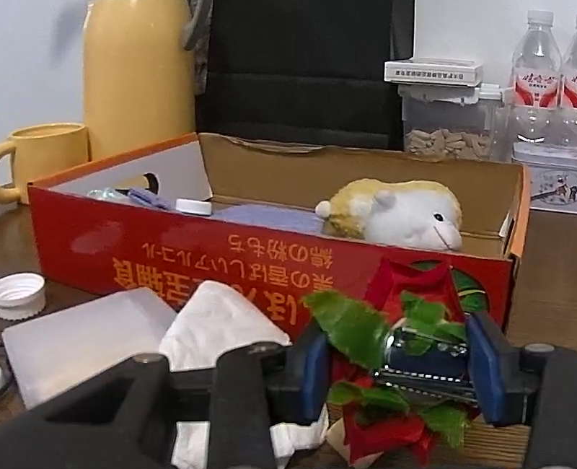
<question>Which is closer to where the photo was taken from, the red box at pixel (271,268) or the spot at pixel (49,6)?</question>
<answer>red box at pixel (271,268)</answer>
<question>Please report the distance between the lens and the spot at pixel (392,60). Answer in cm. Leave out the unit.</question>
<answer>58.3</answer>
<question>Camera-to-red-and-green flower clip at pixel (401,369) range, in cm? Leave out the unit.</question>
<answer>12.8</answer>
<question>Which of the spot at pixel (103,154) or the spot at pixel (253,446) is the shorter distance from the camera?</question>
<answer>spot at pixel (253,446)</answer>
